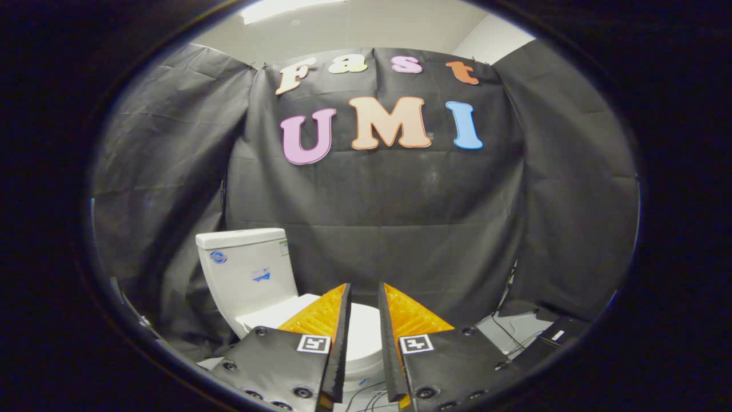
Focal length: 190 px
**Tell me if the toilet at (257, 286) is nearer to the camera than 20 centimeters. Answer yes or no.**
no

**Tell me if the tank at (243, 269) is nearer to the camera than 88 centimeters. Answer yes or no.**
yes

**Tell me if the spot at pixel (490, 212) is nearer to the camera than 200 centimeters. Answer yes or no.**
yes

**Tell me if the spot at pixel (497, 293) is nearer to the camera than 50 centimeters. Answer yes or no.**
no

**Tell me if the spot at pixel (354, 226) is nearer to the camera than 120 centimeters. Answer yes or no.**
yes

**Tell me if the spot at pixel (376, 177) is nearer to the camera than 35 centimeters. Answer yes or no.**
no

